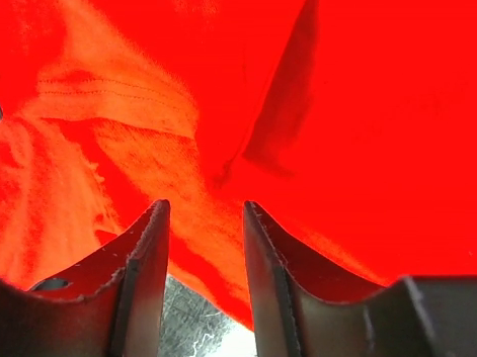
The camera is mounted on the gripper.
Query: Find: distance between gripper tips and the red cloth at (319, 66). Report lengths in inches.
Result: 2.7
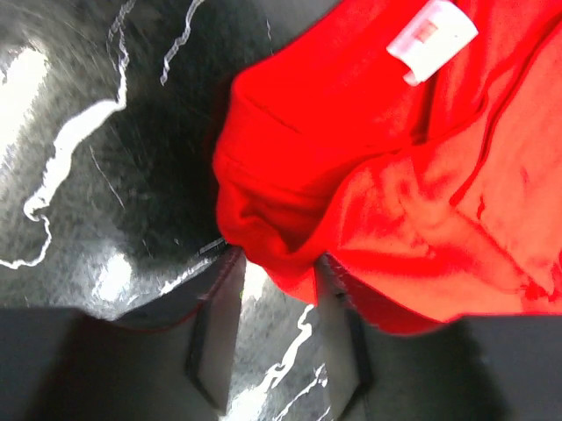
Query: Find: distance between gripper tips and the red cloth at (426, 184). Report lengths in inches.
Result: 3.0
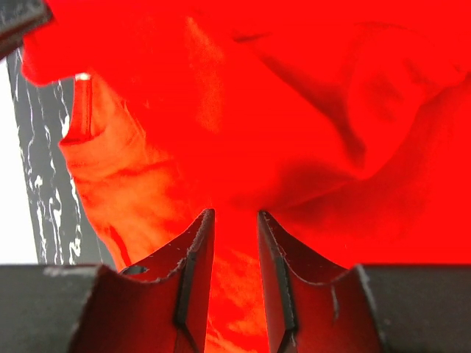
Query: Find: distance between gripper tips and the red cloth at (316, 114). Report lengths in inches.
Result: 2.5
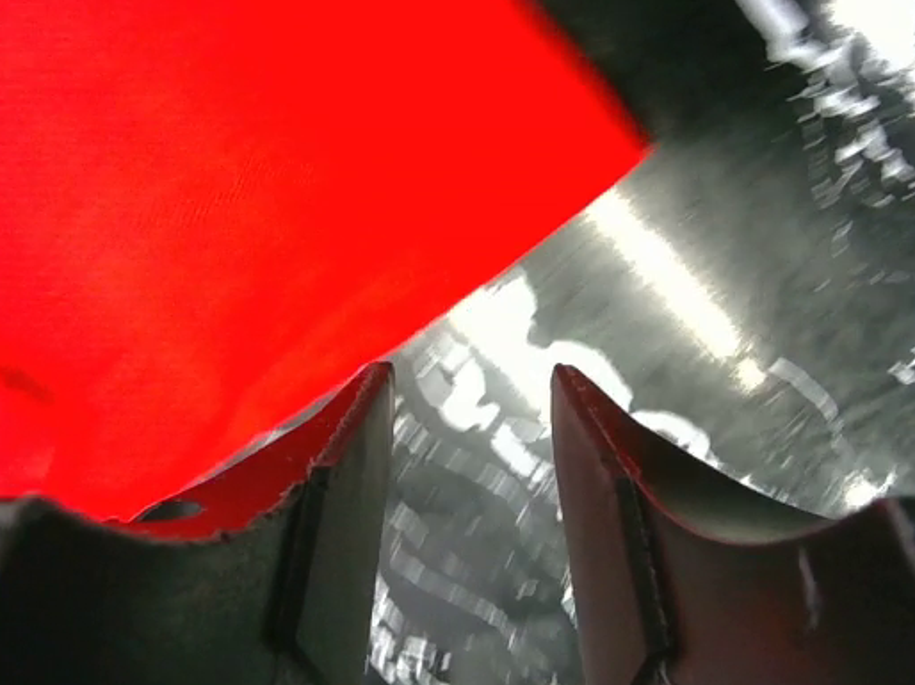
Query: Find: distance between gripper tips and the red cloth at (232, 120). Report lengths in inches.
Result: 5.5
